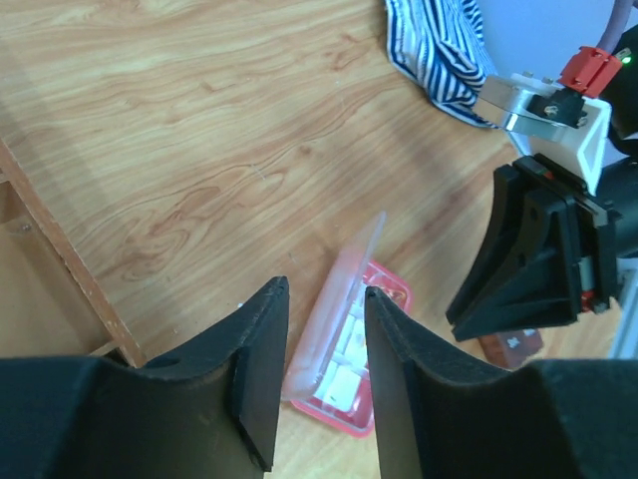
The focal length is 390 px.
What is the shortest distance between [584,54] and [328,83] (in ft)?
0.662

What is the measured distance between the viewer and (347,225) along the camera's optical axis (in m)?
0.306

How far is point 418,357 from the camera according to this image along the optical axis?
78 mm

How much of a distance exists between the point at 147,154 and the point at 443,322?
25.9cm

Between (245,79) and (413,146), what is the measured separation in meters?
0.165

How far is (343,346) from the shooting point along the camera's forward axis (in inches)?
10.60

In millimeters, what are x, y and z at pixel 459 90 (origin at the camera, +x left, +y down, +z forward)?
(-131, -150, 380)

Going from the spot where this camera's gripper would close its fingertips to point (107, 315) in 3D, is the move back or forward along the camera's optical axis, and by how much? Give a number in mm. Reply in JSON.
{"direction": "forward", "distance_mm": 19}

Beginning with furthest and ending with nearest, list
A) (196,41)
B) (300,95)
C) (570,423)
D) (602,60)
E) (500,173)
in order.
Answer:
(300,95) > (196,41) > (500,173) > (602,60) > (570,423)

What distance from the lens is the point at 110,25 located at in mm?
254

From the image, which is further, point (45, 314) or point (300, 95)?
point (300, 95)

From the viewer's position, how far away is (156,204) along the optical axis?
0.238m

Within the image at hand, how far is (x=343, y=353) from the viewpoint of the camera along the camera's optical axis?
268 mm

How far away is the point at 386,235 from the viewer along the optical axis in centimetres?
32.3

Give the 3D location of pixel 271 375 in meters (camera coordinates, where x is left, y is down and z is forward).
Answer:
(0.015, 0.036, 0.107)

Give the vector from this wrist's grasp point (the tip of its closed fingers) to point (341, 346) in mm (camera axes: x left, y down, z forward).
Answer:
(-12, 53, 119)

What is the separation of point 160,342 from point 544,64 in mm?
524

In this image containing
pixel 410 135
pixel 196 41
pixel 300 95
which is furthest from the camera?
pixel 410 135

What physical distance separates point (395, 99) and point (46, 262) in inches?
12.33

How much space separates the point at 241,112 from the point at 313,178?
72mm

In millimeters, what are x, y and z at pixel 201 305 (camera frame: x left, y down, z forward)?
(75, 38, 236)

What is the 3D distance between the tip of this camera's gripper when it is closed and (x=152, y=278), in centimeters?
12.6

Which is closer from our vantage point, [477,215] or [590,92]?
[590,92]

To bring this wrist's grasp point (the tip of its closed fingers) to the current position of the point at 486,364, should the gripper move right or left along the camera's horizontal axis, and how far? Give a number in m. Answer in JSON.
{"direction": "right", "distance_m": 0.031}

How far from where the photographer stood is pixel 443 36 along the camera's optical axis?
383 millimetres

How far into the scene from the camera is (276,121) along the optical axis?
299 millimetres

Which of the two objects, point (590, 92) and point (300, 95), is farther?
point (300, 95)
